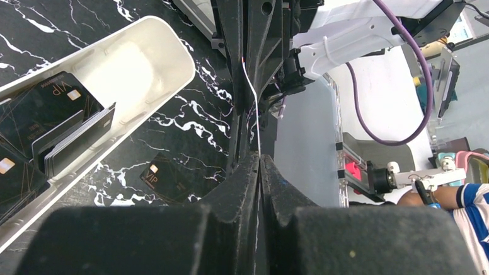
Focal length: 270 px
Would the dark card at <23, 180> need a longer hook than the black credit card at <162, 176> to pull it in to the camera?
No.
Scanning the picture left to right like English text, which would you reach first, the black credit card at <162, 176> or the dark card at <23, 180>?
The dark card.
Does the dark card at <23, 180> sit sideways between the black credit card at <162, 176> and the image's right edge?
No.
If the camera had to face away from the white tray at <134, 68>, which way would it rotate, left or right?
Right.
